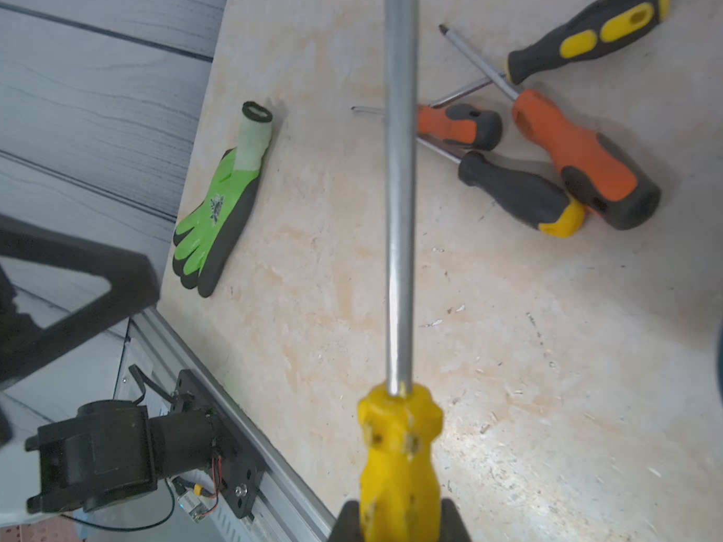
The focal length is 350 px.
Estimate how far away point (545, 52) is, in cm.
21.1
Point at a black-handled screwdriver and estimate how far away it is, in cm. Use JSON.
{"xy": [533, 199], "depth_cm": 20.6}
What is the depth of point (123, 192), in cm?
55.9
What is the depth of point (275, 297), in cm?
37.9
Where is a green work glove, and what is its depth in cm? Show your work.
Position in the image: (208, 232)
Opposite edges: (182, 284), (267, 110)
Size in the image = √((267 - 182)² + (284 - 110)²) = 194 px
Actual size ≈ 24.2 cm
Distance = focal length · actual size / size in the image = 350 · 24.2 / 194 = 43.7 cm
